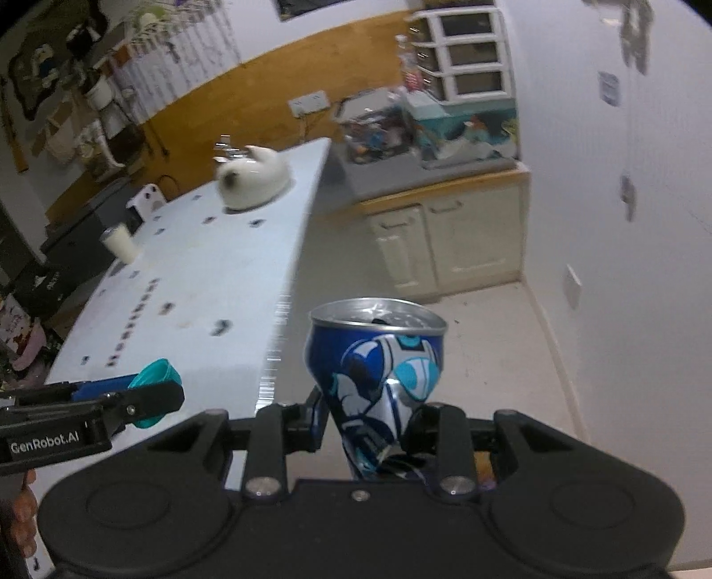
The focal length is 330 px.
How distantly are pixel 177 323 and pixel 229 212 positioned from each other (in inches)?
13.01

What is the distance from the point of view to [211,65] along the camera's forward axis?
1.10 meters

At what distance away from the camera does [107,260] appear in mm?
1416

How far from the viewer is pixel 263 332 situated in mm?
378

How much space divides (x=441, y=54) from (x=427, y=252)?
2.238 feet

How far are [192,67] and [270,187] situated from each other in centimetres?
117.3

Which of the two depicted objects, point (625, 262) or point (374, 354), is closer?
point (374, 354)

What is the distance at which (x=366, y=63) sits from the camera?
113.7 cm

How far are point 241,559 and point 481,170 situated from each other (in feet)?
3.55

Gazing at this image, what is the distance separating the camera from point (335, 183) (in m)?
0.76

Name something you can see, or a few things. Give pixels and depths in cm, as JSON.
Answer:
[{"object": "paper cup", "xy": [119, 243], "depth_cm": 69.3}]

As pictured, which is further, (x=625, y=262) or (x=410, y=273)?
(x=410, y=273)

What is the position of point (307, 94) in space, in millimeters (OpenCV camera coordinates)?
(-250, -956, 1241)

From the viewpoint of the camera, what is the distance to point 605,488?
0.147 feet

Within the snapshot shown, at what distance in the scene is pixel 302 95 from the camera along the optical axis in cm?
124.4

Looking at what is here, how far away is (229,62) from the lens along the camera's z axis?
3.611 ft

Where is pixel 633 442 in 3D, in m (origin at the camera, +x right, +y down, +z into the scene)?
(0.579, 0.285, 0.492)

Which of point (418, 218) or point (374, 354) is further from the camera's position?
point (418, 218)
